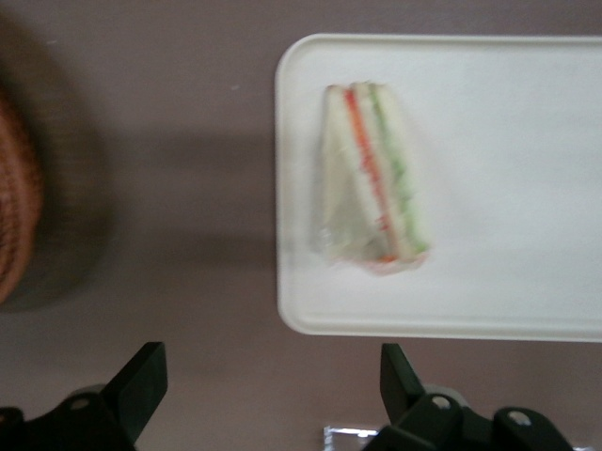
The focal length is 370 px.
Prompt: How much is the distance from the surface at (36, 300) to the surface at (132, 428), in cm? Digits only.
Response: 33.3

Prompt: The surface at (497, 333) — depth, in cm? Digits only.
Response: 36.5

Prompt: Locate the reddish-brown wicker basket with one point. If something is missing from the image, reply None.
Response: (14, 207)

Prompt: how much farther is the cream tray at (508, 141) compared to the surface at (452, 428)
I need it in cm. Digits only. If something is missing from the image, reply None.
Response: 20.9

